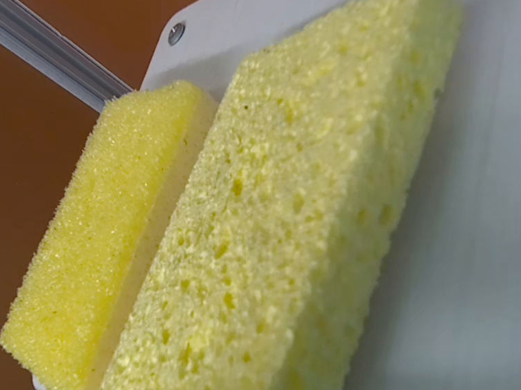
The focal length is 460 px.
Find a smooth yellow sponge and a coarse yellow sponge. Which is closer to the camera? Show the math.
Smooth yellow sponge: pixel (97, 230), depth ≈ 18.1 cm
Coarse yellow sponge: pixel (286, 265), depth ≈ 10.1 cm
Depths: 10.1 < 18.1
Answer: coarse yellow sponge
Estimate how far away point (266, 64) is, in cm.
14.7
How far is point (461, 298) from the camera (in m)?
0.096
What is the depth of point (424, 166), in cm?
11.4
